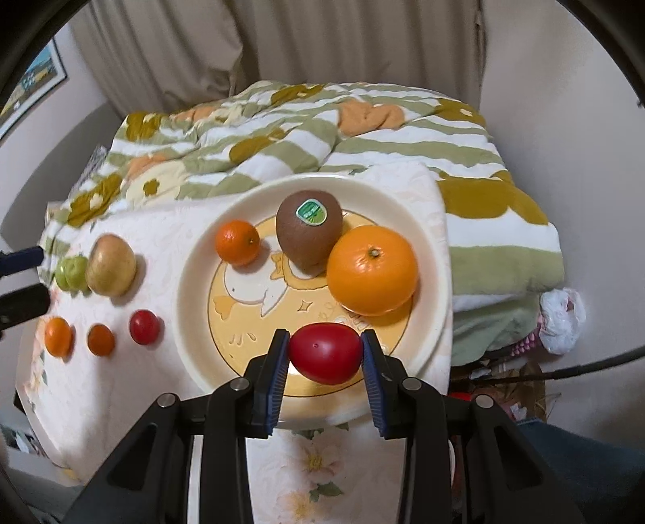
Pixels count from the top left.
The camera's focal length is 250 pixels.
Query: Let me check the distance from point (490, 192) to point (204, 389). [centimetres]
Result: 45.7
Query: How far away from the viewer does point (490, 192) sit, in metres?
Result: 0.329
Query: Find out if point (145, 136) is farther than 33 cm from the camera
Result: yep
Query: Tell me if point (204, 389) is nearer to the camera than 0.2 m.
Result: yep
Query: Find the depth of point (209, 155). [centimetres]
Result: 65.3
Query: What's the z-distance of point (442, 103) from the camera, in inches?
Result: 26.1
